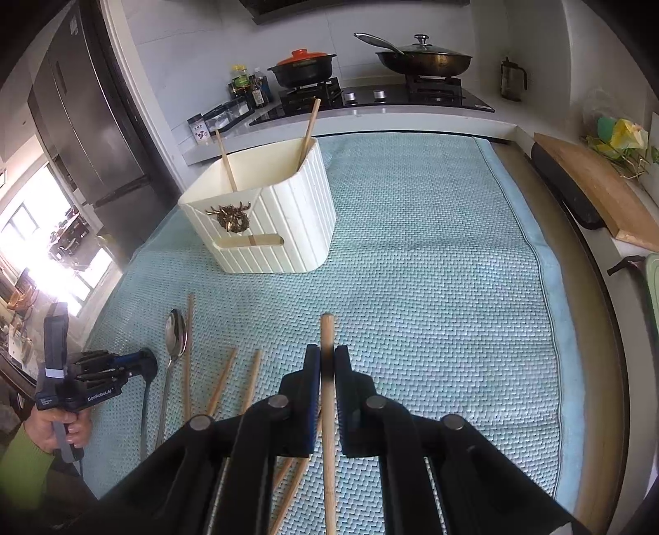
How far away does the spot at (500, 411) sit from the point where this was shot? About 15.7 cm.
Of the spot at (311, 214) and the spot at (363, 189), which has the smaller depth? The spot at (311, 214).
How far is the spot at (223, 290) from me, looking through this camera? About 32.2 cm.
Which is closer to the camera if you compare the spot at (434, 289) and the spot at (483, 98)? The spot at (434, 289).
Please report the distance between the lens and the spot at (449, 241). About 29.4 cm.
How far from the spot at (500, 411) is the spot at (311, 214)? About 26.8 cm.
